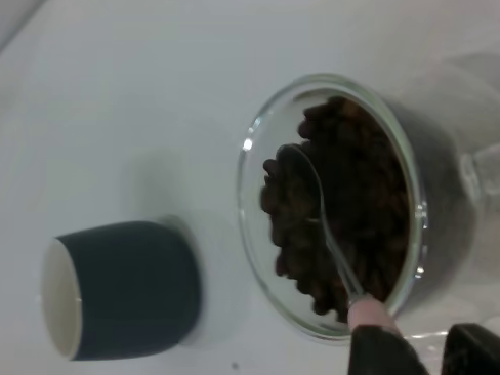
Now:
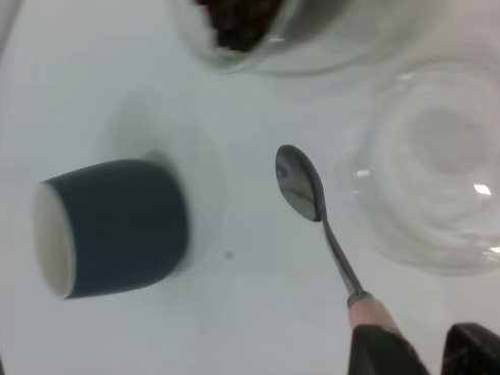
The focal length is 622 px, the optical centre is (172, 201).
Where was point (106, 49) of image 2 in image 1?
[155, 81]
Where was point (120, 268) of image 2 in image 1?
[122, 343]
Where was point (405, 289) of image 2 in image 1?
out of view
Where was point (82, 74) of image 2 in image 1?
[123, 88]
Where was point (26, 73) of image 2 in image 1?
[62, 44]
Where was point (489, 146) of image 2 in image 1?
out of view
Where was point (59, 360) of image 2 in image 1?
[39, 327]
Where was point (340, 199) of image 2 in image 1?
out of view
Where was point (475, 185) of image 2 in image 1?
out of view
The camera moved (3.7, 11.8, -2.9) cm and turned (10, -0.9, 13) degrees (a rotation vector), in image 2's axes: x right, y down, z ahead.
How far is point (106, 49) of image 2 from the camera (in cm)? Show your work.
Same point in image 1: (155, 81)
Lens distortion: small
Without the rotation = (155, 81) rotated by (-10, 0.9, -13) degrees = (151, 196)
Disparity in y = 196 - 49 = 147 px
Pixels from centre = 196 - 201 = -5 px
Depth = (focal length × move down - pixels from centre × move ahead) / disparity = (622 × 11.8 - (-5) × (-2.9)) / 147 = (7339.6 - 14.5) / 147 = 7325.1 / 147 = 49.8 cm
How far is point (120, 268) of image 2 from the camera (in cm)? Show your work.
Same point in image 1: (122, 343)
Lens distortion: small
Without the rotation = (122, 343) rotated by (-10, 0.9, -13) degrees = (177, 469)
Disparity in y = 469 - 268 = 201 px
Pixels from centre = 469 - 201 = 268 px
Depth = (focal length × move down - pixels from centre × move ahead) / disparity = (622 × 11.8 - 268 × (-2.9)) / 201 = (7339.6 - (-777.2)) / 201 = 8116.8 / 201 = 40.4 cm
